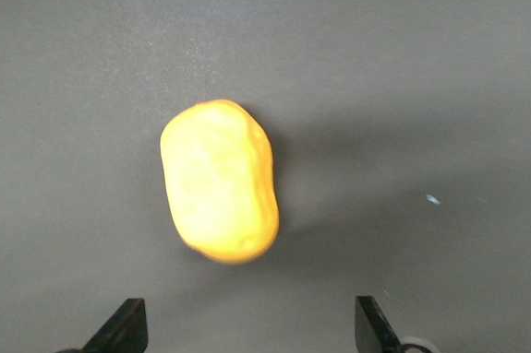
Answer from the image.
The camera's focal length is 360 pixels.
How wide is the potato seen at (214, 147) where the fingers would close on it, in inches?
2.3
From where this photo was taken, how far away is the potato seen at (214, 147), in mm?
182
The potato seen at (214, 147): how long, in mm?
89
